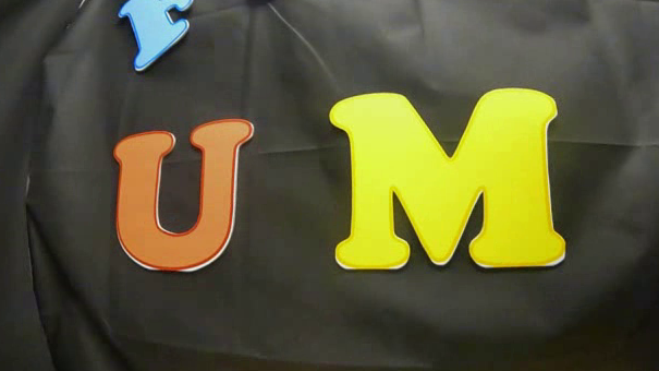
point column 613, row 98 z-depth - 42.9 centimetres
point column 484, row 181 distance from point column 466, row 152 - 5.2 centimetres
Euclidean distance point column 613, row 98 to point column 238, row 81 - 63.1 centimetres
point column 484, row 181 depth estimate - 44.4 centimetres
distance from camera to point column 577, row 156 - 42.8 centimetres
